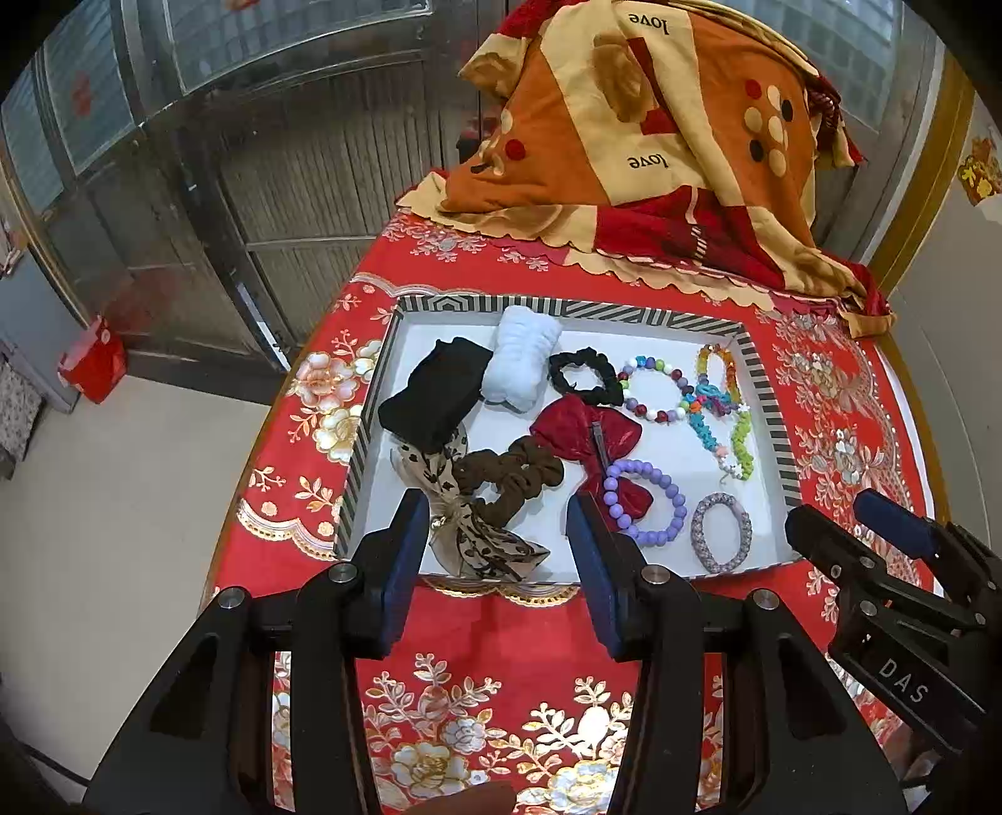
<question>Camera-to-brown scrunchie at (520, 474) range? Reply in plain English.</question>
<answer>That's 25.4 centimeters.</answer>
<question>Estimate the distance from the camera to the red bow. Reply in plain English.</question>
<answer>The depth is 28.1 centimeters.</answer>
<question>To pick up the black cloth at (439, 394), how wide is it across? Reply in plain English.</question>
<answer>4.9 centimeters or so.</answer>
<question>How much jaw opening does the white scrunchie at (526, 335) require? Reply in plain English.</question>
<answer>Around 4.1 centimeters, I'd say.</answer>
